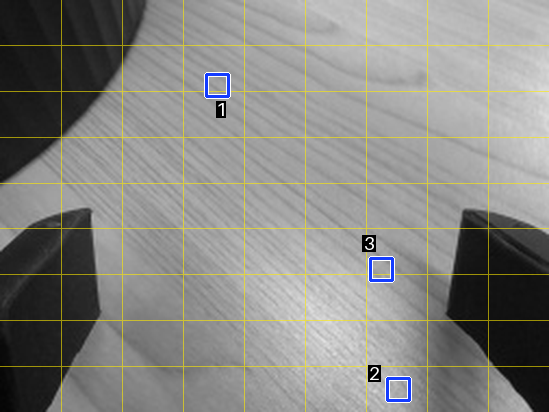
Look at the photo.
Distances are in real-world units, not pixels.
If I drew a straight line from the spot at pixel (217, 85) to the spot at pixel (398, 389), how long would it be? 95 millimetres
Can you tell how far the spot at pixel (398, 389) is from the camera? 101 millimetres
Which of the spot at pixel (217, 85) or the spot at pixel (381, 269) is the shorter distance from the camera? The spot at pixel (381, 269)
